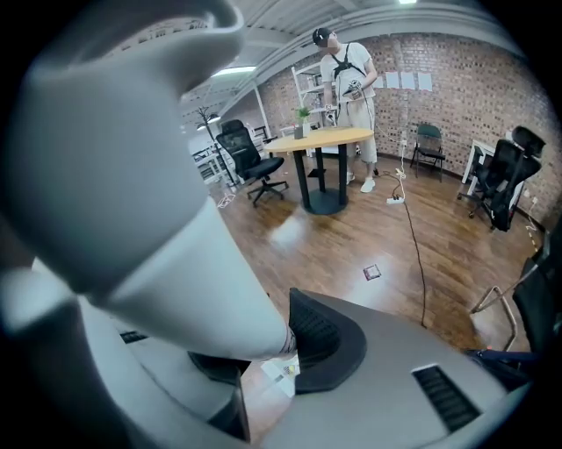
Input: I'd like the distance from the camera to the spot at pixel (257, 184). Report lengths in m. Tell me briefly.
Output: 2.90 meters or so.
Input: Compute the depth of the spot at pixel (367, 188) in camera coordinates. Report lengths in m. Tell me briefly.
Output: I'd say 1.72 meters.
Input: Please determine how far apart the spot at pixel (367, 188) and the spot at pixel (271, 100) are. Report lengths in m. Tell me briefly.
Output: It comes to 4.85 meters.
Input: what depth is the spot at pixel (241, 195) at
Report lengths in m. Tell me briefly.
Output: Approximately 2.68 meters.
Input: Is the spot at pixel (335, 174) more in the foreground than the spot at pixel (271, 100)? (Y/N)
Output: Y
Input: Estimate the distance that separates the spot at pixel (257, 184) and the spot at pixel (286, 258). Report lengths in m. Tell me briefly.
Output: I get 2.12 meters.
